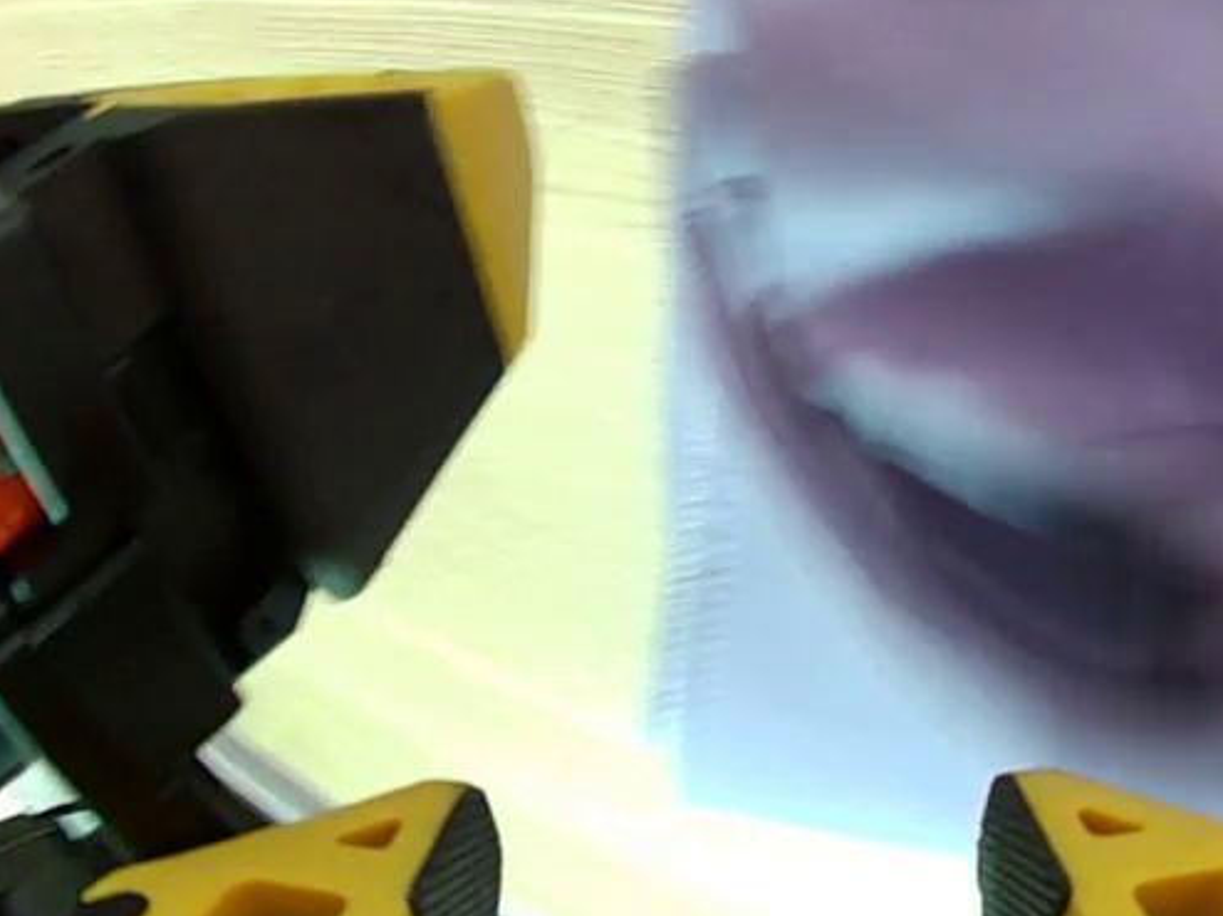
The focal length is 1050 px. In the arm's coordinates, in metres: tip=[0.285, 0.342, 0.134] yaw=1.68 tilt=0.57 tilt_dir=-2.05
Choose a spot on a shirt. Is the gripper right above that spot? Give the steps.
Shirt: at (1187, 280)
Where the gripper would land: (1010, 492)
Offset right in the picture ≈ 0.030 m
Offset up in the picture ≈ 0.041 m
Picture right, in the arm's axes = (cos(yaw), sin(yaw)) = (cos(1.68), sin(1.68)) = (-0.109, 0.994)
Picture up, in the arm's axes = (-sin(yaw), cos(yaw)) = (-0.994, -0.109)
Move = offset right * picture right + offset up * picture up = 0.030 * (-0.109, 0.994) + 0.041 * (-0.994, -0.109) = (-0.044, 0.025) m
Target = tip + move = (0.285, 0.342) + (-0.044, 0.025) = (0.241, 0.367) m
Distance to move = sqrt((-0.044)^2 + 0.025^2) = 0.051 m
Lined up (within 0.02 m)? 0.051 >= 0.02, so no
